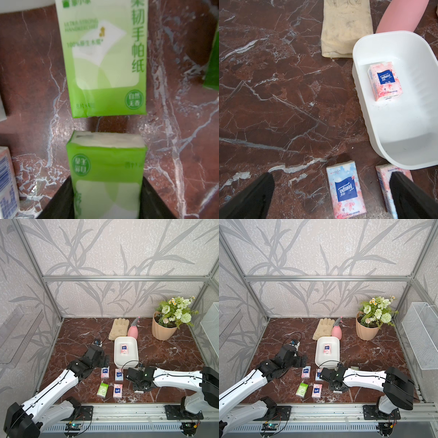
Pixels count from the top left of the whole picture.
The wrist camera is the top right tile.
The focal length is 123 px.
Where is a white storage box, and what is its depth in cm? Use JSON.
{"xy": [413, 132], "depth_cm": 26.1}
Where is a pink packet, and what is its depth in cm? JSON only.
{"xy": [344, 189], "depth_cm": 20.2}
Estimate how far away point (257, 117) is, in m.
0.261
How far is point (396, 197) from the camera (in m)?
0.088
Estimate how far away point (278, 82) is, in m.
0.286
